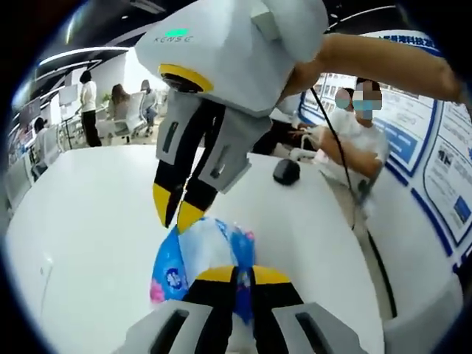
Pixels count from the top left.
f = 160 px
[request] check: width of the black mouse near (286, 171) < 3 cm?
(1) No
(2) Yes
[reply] 1
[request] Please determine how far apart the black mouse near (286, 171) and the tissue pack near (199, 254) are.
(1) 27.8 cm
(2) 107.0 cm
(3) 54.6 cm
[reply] 1
